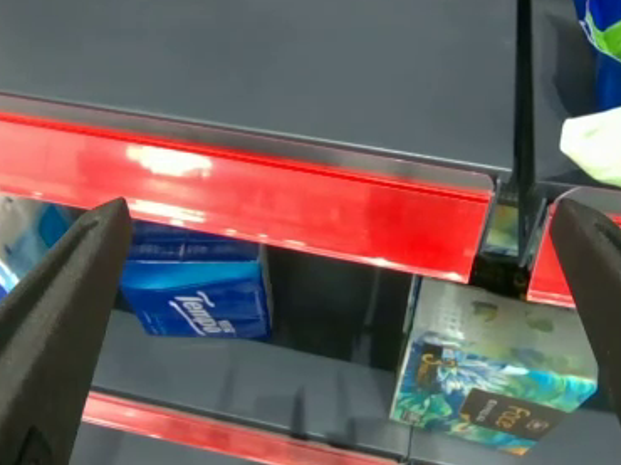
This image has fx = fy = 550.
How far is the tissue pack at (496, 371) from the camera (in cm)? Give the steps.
Physical span ≈ 13.9 cm
Opposite edges: (406, 350), (591, 393)
Apparent span = √((591 - 406)² + (393 - 350)²) = 190 px
Depth = focal length × physical span / apparent span = 550 × 13.9 / 190 = 40.2 cm
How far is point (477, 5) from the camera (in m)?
0.277
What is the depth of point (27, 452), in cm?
7.5
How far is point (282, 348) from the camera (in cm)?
63.3
